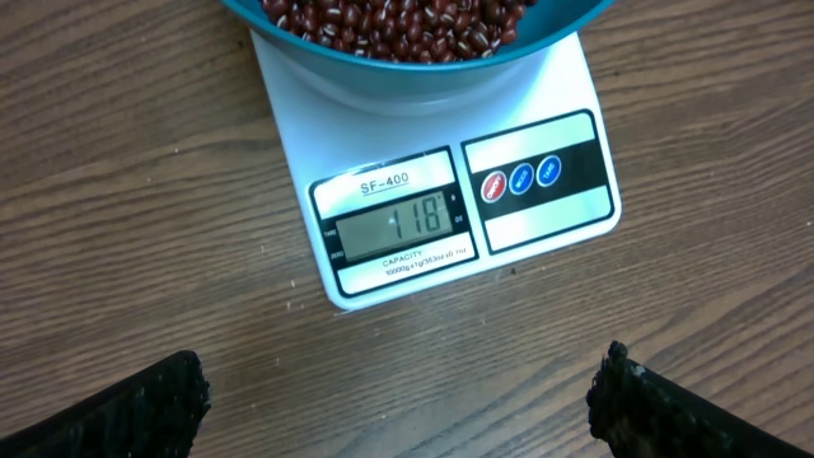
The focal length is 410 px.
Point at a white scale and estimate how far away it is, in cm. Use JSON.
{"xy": [453, 186], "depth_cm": 19.6}
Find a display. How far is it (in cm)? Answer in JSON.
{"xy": [408, 222], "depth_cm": 19.5}
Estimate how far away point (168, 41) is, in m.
0.21
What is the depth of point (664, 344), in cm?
22.1
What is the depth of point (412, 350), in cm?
20.9
